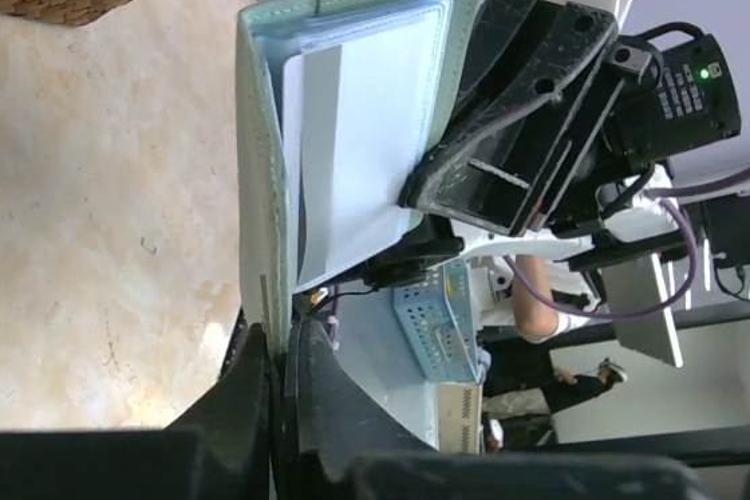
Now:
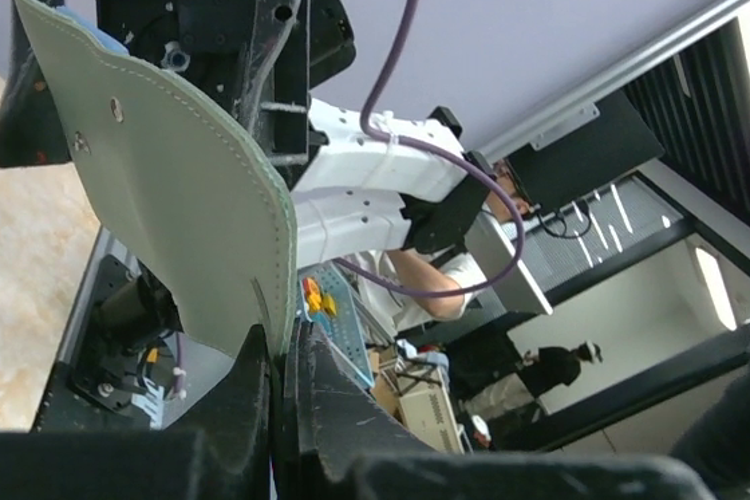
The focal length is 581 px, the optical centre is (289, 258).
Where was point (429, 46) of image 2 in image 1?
hidden
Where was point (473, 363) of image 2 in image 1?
[506, 370]
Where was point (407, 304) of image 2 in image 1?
[502, 306]
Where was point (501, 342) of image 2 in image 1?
[538, 358]
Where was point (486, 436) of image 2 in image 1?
[499, 441]
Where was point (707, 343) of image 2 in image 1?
out of view
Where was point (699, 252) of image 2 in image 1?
out of view
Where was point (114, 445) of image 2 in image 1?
on the gripper
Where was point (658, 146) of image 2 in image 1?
out of view
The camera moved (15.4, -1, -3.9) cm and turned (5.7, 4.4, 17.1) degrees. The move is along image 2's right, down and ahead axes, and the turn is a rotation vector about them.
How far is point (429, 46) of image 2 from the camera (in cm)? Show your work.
Same point in image 1: hidden, so can't triangulate
Estimated depth ≈ 76.0 cm
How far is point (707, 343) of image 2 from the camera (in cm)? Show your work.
Same point in image 1: out of view, so can't triangulate
Estimated depth ≈ 393.1 cm
